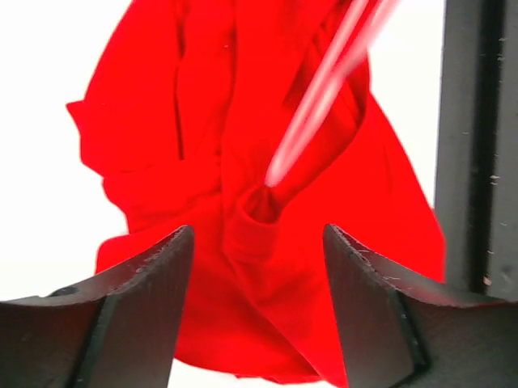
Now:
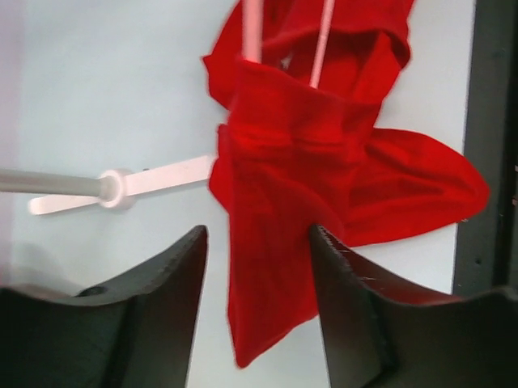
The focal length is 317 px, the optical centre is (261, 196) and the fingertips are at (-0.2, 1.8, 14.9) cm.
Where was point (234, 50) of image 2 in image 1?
[128, 90]
